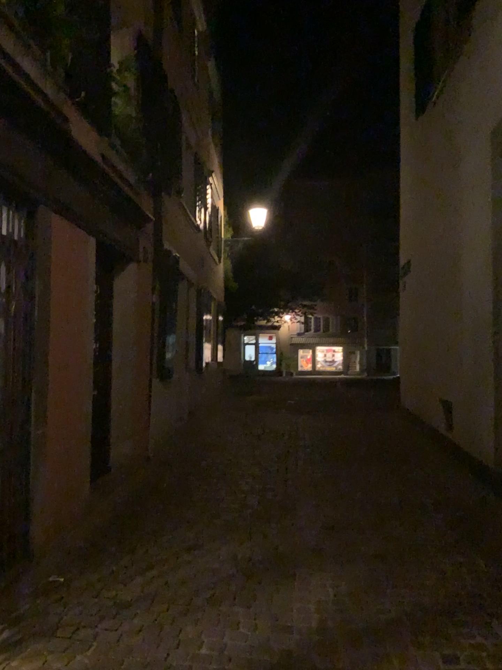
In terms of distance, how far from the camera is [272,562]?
3.36m

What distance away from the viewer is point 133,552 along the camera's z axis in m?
3.46

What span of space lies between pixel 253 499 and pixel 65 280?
90.7 inches

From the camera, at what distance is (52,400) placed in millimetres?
3564

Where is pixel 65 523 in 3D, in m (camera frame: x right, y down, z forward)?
(-1.22, 1.29, 3.70)

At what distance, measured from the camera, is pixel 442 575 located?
315cm

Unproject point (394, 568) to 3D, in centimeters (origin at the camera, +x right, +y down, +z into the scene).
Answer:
(85, 140, 326)

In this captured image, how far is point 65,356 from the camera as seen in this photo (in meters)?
3.69

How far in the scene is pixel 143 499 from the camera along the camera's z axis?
4.48m

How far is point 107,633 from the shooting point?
8.41ft

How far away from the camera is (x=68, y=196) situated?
3717mm

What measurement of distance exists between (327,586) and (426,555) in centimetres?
77

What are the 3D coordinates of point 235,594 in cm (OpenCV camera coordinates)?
(-8, 141, 296)

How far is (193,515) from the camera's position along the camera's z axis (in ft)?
13.6

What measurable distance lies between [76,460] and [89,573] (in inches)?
36.3
